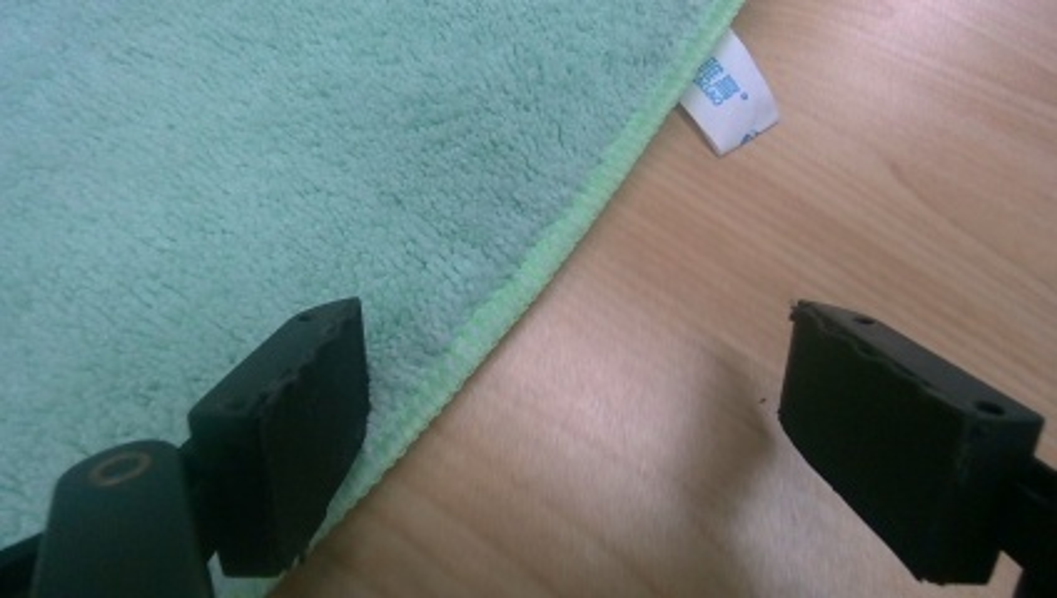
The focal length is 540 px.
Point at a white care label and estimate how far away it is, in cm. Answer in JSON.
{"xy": [729, 100], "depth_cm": 13.2}
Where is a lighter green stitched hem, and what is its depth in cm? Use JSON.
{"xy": [497, 315], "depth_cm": 9.6}
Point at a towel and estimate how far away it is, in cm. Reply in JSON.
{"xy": [277, 155], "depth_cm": 10.5}
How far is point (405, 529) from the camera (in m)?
0.096
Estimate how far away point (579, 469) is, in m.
0.102
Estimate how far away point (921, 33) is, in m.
0.148
